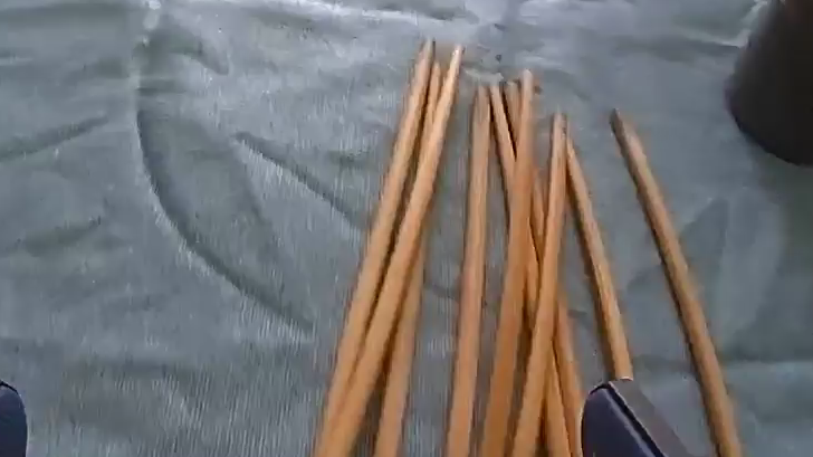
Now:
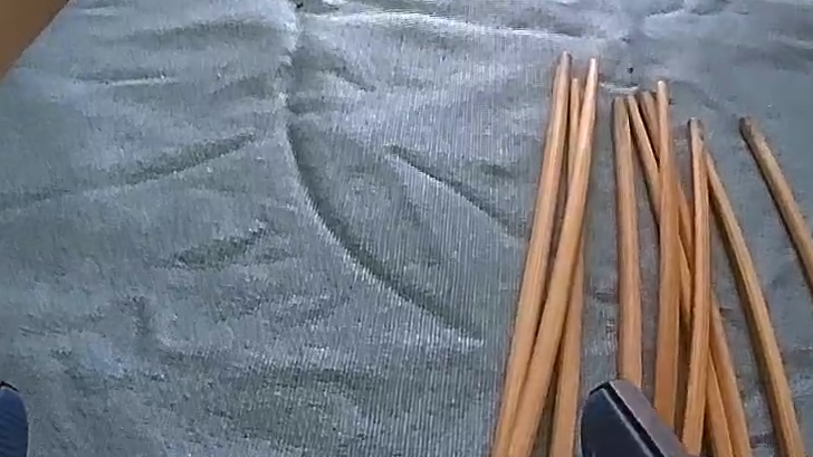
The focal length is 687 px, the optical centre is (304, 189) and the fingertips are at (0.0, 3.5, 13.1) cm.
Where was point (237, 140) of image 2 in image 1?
[87, 123]
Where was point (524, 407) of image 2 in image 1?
[349, 405]
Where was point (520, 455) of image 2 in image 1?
[342, 455]
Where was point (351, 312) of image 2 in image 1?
[182, 303]
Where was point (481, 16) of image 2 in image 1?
out of view
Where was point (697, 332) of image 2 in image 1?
[539, 332]
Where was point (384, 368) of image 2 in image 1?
[213, 361]
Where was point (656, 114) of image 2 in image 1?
[518, 104]
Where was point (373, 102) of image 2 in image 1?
[225, 86]
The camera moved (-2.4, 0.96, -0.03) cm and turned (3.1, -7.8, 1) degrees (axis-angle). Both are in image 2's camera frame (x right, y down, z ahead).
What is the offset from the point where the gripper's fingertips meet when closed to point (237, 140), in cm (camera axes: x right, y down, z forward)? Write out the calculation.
Match in image 1: (87, 123)
Lens distortion: too large to triangulate
Depth: about 28.1 cm
Right of the camera = (x - centre x) * depth / focal length = (237 - 304) * 28.1 / 687 = -2.7 cm
Down from the camera = (y - centre y) * depth / focal length = (140 - 189) * 28.1 / 687 = -2.0 cm
Offset = (right, down, depth) - fingertips = (-2.7, -2.0, 28.1) - (0.0, 3.5, 13.1) = (-2.7, -5.5, 15.0) cm
Would closing now pinch that exact spot? no
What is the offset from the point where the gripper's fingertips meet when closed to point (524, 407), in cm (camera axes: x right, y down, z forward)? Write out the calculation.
Match in image 1: (349, 405)
Lens distortion: too large to triangulate
Depth: about 18.2 cm
Right of the camera: about 6.3 cm
Down from the camera: about 6.2 cm
Offset = (right, down, depth) - fingertips = (6.3, 6.2, 18.2) - (0.0, 3.5, 13.1) = (6.3, 2.7, 5.1) cm
Would closing now pinch that exact spot? no
